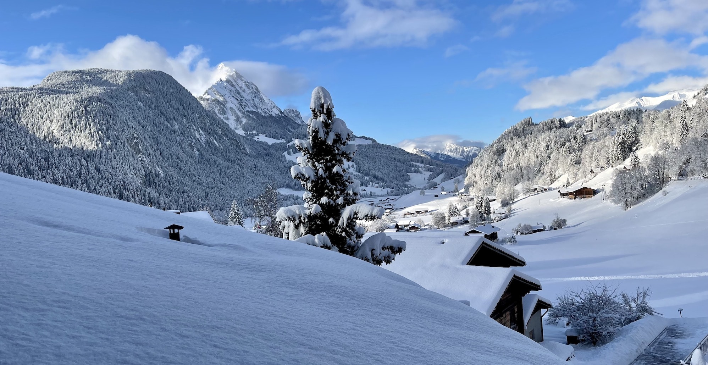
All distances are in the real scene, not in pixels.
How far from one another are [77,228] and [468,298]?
1245 centimetres

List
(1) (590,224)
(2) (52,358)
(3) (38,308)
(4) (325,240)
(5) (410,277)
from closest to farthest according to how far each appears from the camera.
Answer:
(2) (52,358) < (3) (38,308) < (4) (325,240) < (5) (410,277) < (1) (590,224)

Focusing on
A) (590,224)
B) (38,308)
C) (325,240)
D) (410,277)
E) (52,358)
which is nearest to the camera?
(52,358)

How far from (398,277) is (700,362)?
1088 centimetres

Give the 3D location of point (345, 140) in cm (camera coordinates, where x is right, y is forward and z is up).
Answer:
(-32, 1385, 158)

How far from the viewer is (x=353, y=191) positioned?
45.8ft

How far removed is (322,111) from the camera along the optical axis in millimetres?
13664

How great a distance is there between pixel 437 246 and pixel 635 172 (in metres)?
84.8

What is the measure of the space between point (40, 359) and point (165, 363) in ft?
1.70

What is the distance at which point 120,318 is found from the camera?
7.25ft

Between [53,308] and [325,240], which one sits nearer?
[53,308]

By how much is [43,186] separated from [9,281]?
7.34m

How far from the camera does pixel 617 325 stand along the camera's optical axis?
757 inches

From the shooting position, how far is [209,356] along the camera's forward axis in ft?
6.60

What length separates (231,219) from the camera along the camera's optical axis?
55.1 metres

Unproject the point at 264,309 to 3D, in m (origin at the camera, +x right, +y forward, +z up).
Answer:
(-0.71, 2.88, -1.00)

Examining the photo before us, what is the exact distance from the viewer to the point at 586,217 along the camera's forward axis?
3083 inches

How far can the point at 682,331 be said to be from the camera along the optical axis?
19.1 meters

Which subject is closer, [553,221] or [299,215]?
[299,215]

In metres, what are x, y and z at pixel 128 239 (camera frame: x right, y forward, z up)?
(-2.81, 4.55, -0.71)

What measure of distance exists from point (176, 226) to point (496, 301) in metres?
11.3

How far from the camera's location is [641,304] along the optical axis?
22438 millimetres

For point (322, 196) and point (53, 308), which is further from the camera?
point (322, 196)
